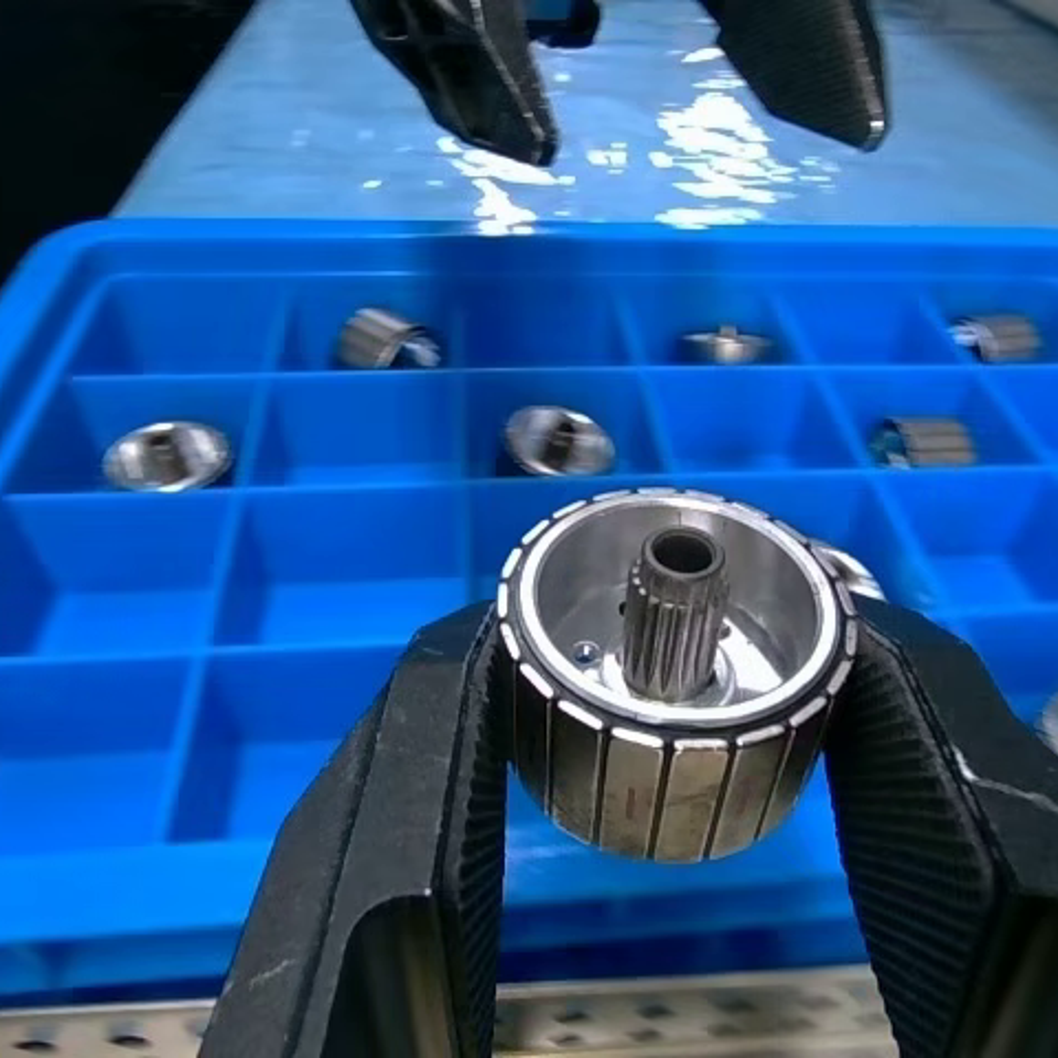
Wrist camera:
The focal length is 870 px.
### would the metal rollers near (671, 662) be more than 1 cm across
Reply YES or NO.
YES

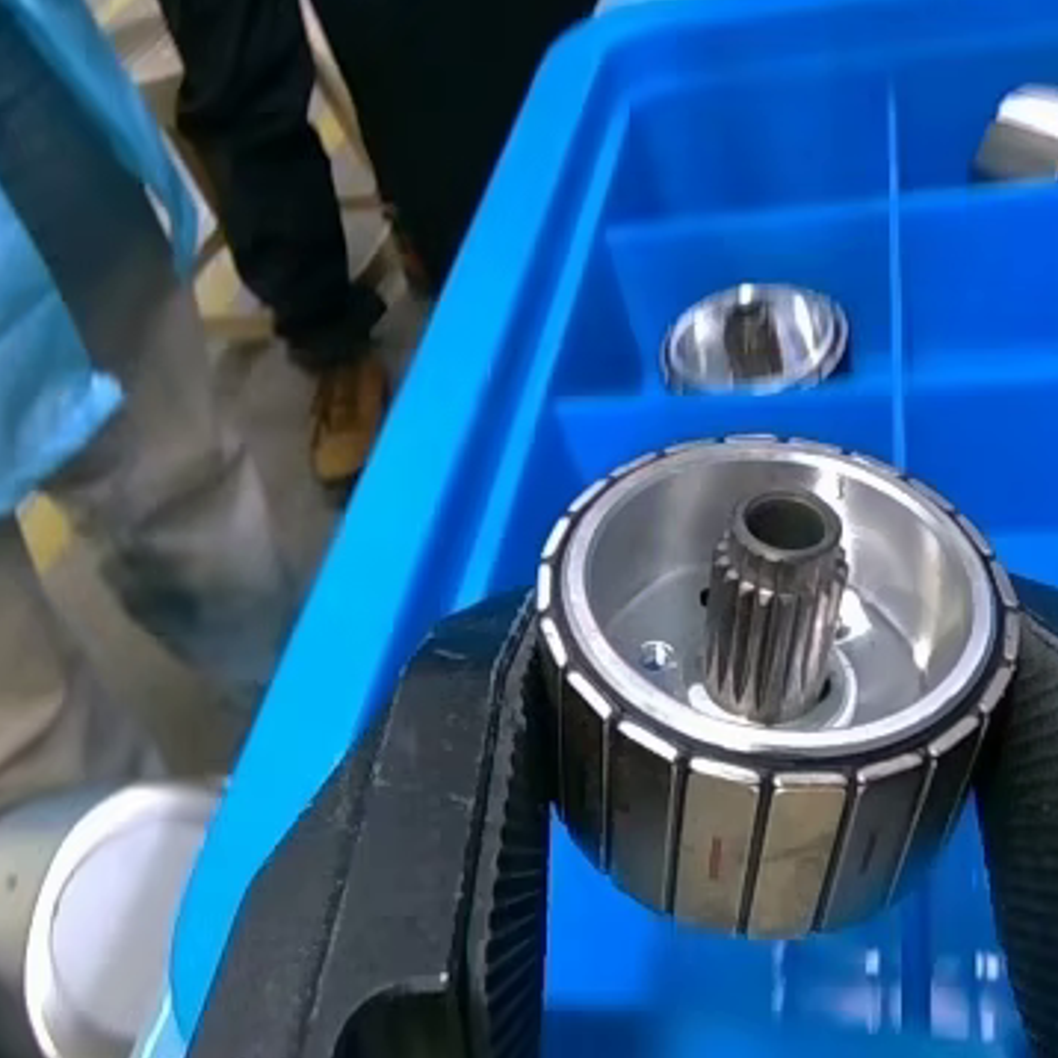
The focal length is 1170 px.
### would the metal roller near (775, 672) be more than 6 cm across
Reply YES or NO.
NO

